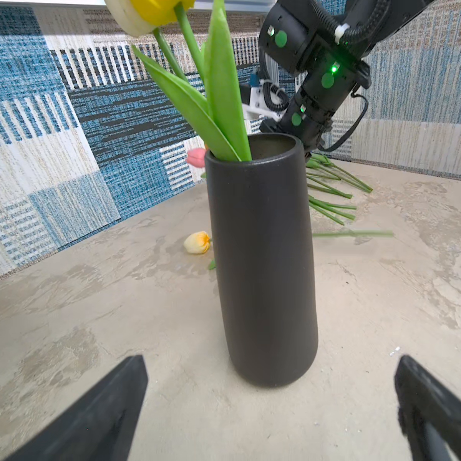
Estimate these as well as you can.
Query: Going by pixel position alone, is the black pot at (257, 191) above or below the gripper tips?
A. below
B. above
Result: B
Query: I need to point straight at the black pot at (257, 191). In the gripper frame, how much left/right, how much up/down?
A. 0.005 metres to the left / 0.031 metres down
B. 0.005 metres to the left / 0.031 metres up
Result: B
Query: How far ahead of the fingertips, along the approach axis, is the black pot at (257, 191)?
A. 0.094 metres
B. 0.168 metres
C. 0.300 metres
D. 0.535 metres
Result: A
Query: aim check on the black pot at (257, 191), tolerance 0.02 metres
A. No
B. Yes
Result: A
